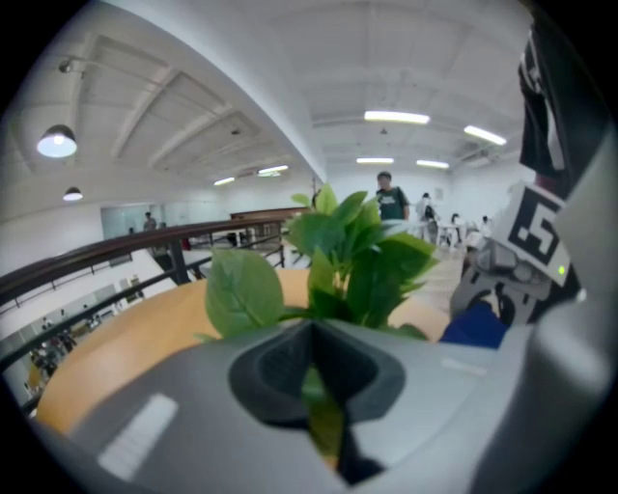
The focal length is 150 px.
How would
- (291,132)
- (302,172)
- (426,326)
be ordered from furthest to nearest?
(302,172) > (291,132) > (426,326)

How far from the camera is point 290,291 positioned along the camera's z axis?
0.476 metres

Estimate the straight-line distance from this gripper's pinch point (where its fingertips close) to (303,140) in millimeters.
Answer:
3077

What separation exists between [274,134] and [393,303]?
7.328 ft

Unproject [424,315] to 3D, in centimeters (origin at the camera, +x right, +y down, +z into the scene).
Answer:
(29.9, 18.3, 30.5)

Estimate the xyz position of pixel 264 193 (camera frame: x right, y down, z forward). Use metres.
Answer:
(-1.697, -1.942, 4.978)

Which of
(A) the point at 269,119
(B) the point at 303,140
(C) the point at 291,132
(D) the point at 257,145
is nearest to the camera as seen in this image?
(A) the point at 269,119

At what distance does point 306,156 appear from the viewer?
2.605 meters

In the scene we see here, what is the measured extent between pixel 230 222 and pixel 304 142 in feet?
7.779

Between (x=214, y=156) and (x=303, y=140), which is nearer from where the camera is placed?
(x=303, y=140)

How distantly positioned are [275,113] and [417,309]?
2.184 m

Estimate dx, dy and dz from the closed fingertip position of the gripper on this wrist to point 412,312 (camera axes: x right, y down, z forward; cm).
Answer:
(26.7, 12.4, 21.7)

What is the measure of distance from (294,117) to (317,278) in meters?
2.781

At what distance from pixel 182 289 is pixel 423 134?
4963 millimetres

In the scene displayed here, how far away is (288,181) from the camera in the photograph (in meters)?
4.829

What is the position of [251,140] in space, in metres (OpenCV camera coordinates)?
(-1.474, -2.653, 2.999)

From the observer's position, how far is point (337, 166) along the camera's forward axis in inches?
179.58

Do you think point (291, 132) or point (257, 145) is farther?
point (257, 145)

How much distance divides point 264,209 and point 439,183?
252.60 inches

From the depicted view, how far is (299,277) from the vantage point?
58.9 cm

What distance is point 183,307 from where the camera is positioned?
354mm

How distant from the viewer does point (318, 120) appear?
8.744ft

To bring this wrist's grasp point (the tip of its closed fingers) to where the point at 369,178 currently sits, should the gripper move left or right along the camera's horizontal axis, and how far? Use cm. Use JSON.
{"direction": "right", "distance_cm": 196.2}

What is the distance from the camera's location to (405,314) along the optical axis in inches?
12.74

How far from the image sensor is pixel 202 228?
2.414 feet

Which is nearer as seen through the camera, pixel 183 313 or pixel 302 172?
pixel 183 313

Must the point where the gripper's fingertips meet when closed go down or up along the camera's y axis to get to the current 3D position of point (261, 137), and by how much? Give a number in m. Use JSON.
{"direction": "up", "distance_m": 2.694}
